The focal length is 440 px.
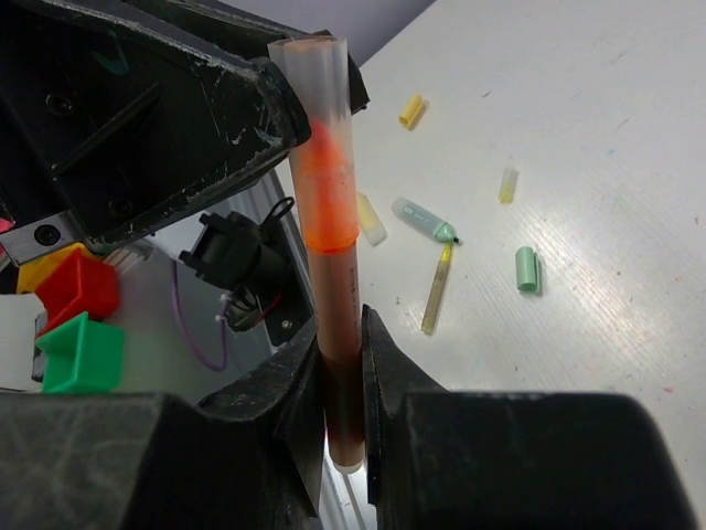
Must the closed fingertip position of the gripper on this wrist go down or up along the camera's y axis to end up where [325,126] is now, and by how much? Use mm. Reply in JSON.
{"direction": "up", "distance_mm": 43}

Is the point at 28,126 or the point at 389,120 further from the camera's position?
the point at 389,120

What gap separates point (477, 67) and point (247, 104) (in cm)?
56.6

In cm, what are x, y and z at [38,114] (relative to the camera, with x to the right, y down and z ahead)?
(-8.3, -3.8, 11.0)

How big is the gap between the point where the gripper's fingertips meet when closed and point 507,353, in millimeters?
312

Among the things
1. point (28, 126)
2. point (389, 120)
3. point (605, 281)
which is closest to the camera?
point (28, 126)

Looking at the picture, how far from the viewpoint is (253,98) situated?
7.6 cm

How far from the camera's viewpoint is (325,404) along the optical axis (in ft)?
0.385

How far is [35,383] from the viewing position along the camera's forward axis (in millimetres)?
2222

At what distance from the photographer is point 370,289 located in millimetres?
529

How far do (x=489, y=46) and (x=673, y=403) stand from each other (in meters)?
0.464

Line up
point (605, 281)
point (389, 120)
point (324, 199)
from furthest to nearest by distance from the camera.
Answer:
point (389, 120) > point (605, 281) > point (324, 199)

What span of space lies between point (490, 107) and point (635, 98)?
0.155 meters

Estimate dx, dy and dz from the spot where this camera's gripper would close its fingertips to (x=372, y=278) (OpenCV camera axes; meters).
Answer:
(0.018, 0.001, 0.383)

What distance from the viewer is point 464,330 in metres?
0.447

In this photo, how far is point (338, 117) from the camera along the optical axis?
79 millimetres

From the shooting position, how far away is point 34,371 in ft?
7.097

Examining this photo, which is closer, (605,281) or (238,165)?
(238,165)

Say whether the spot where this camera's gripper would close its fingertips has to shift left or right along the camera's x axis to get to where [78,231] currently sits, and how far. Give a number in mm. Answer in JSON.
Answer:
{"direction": "left", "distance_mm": 76}

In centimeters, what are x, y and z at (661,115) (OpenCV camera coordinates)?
(29.3, -14.4, 41.9)

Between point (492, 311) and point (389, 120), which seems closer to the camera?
point (492, 311)

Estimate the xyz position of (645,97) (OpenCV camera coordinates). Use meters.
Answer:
(0.287, -0.167, 0.433)

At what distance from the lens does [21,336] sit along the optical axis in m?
2.270

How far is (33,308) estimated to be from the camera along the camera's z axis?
2.377 metres

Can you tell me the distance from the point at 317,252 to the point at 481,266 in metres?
0.393

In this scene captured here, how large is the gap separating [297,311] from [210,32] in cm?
48.2

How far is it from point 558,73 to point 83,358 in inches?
30.83
